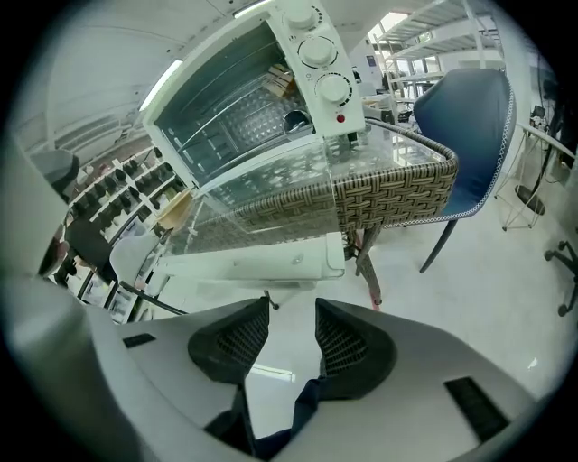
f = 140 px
- depth reading for the spot at (408, 248): 66.2 cm
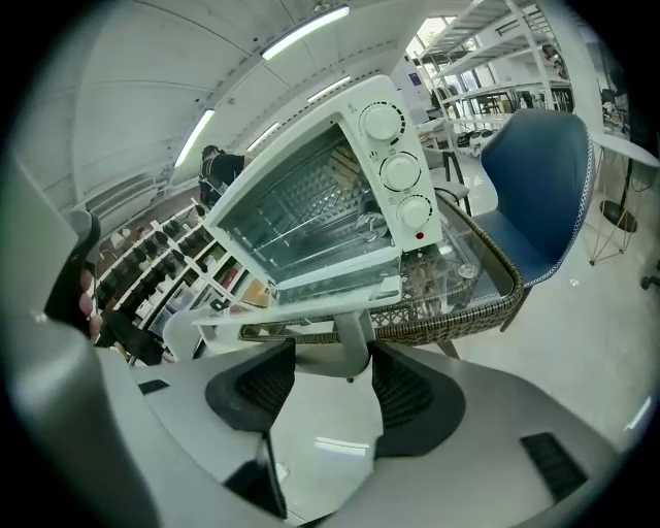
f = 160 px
- depth reading for the spot at (433, 138): 170.0 cm
